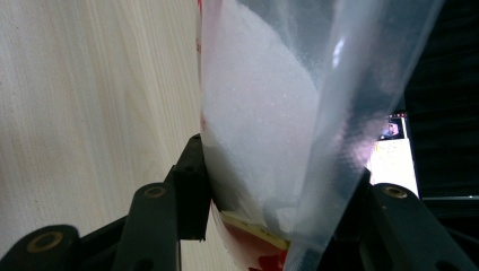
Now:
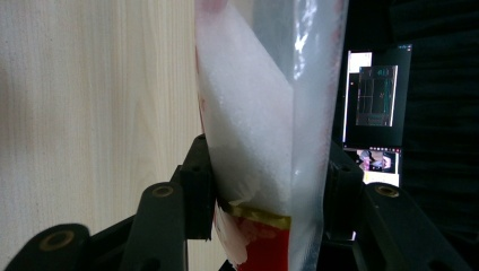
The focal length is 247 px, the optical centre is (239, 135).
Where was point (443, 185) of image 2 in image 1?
[455, 141]
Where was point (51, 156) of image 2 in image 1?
[42, 150]
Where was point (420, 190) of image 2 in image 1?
[433, 150]
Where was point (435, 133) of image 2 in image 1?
[437, 91]
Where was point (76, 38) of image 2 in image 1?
[46, 27]
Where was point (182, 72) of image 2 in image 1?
[167, 59]
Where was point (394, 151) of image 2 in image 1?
[400, 116]
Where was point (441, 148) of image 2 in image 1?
[446, 105]
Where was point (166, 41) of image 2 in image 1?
[144, 27]
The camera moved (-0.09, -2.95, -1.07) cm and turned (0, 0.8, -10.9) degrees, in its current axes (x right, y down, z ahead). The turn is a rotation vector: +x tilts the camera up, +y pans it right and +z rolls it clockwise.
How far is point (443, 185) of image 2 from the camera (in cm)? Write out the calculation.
Match in image 1: (455, 141)
Lens distortion: small
Corrected for the turn = (455, 141) rotated by (0, -0.8, 10.9) degrees = (444, 181)
Disparity in y = 181 - 185 = -4 px, too small to triangulate
Depth by eye ≈ 158.7 cm
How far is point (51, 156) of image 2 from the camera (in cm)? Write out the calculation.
Match in image 1: (42, 150)
Lens distortion: small
Corrected for the turn = (42, 150) rotated by (0, -0.8, 10.9) degrees = (37, 112)
Disparity in y = 112 - 156 = -44 px
Pixels from centre = 112 - 135 = -23 px
Depth = (focal length × move down - pixels from centre × move ahead) / disparity = (247 × (-2.95) - (-23) × (-1.07)) / (-44) = (-728.65 - 24.61) / (-44) = -753.26 / (-44) = 17.1 cm
